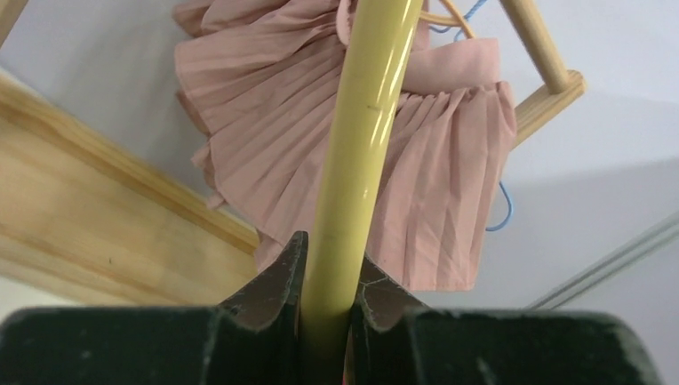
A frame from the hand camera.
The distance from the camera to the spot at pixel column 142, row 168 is 58.1 centimetres.
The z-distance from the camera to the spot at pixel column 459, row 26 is 37.4 centimetres.
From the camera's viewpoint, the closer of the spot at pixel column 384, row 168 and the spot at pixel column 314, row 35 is the spot at pixel column 384, row 168.
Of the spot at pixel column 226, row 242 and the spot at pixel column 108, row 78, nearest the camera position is the spot at pixel column 108, row 78.
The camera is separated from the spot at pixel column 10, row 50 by 54.3 centimetres.
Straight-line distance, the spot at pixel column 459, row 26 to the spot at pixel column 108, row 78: 51.4 centimetres.
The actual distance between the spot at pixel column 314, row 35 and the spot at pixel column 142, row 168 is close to 35.5 centimetres.
